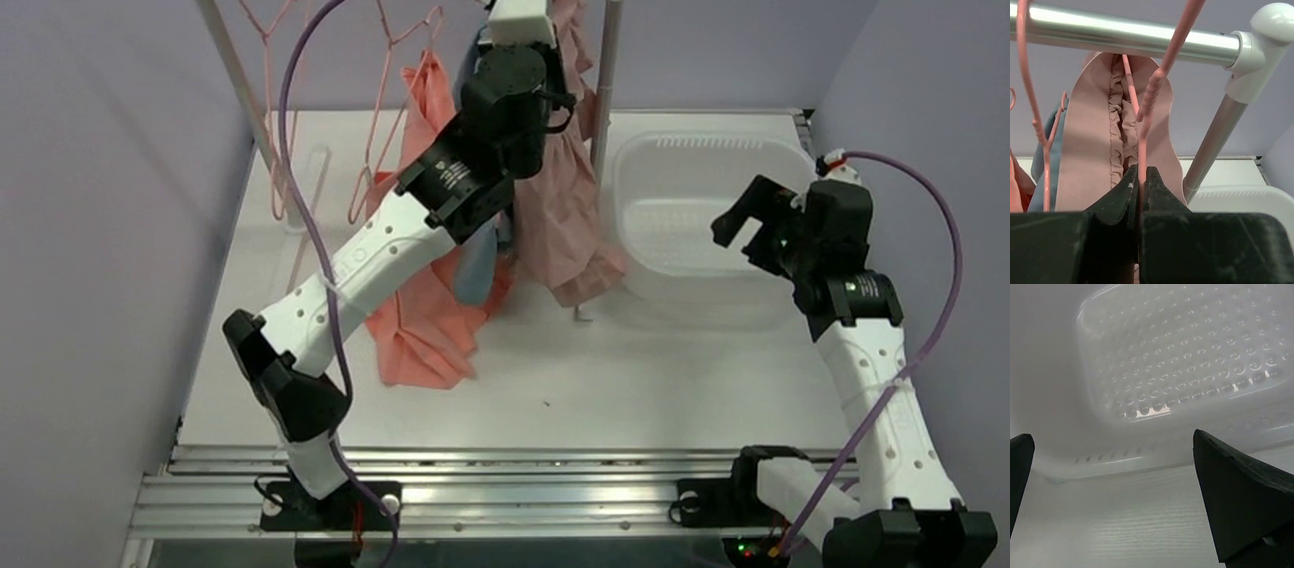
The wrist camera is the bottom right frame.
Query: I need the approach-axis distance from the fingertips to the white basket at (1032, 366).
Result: about 16.5 cm
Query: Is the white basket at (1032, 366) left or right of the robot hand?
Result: left
